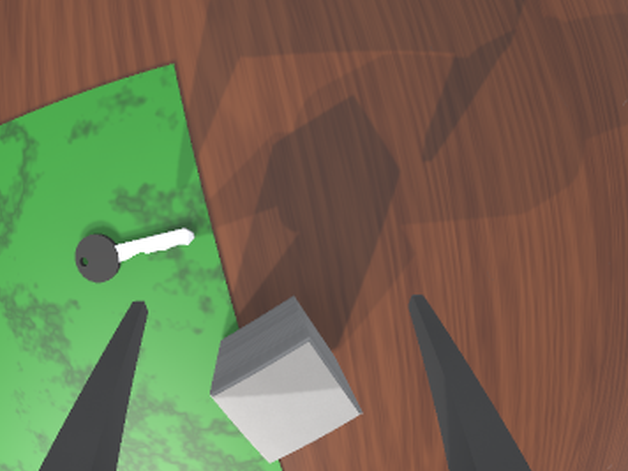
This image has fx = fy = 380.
lateral correction for the key: 0.07 metres to the left
pixel [263, 302] z-depth: 0.16 metres
pixel [549, 138] left/right of gripper: right
